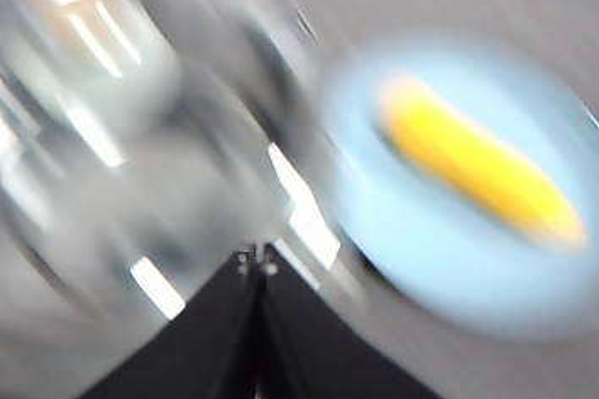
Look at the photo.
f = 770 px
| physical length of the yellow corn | 0.17 m |
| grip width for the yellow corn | 0.04 m |
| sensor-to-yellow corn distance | 0.51 m |
